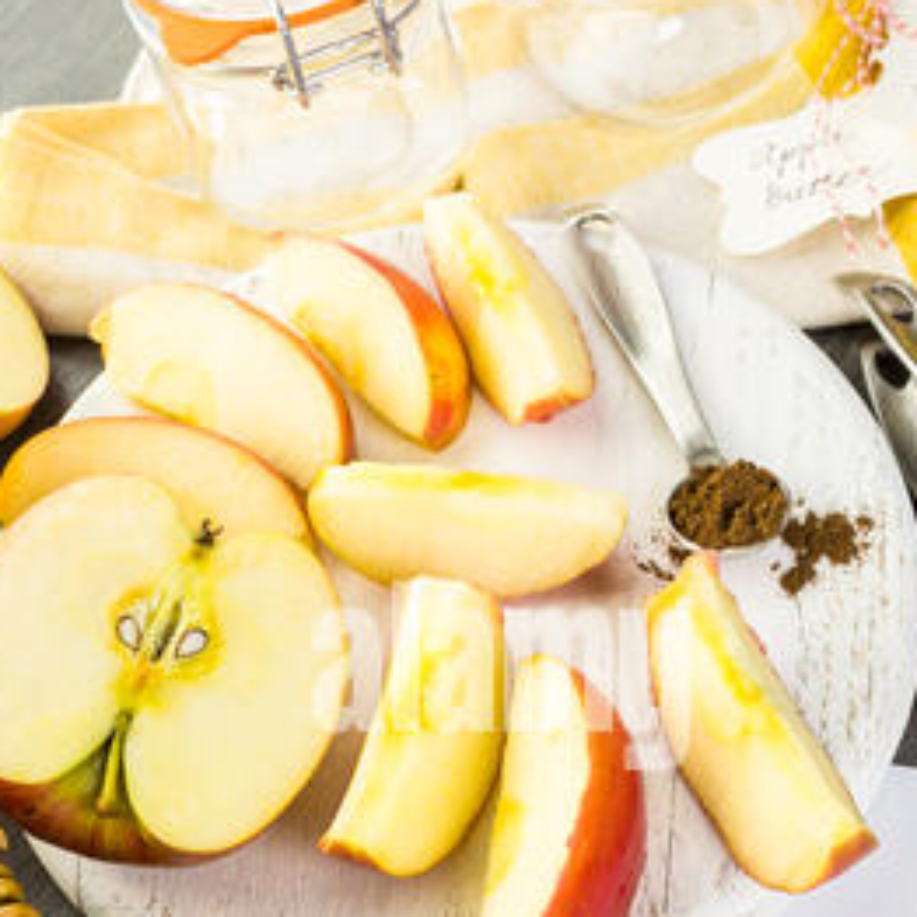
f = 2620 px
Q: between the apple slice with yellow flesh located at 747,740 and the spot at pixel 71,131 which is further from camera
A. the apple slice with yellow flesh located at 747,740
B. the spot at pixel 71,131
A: B
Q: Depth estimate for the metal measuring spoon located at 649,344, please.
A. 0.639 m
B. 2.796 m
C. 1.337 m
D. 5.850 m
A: A
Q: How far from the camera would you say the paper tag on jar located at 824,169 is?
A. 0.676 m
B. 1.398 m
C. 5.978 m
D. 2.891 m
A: A
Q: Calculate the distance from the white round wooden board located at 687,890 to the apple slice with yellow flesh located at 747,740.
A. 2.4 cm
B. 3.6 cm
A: B
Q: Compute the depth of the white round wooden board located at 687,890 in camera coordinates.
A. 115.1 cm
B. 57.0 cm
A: B
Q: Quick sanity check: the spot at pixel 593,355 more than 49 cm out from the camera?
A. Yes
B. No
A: A
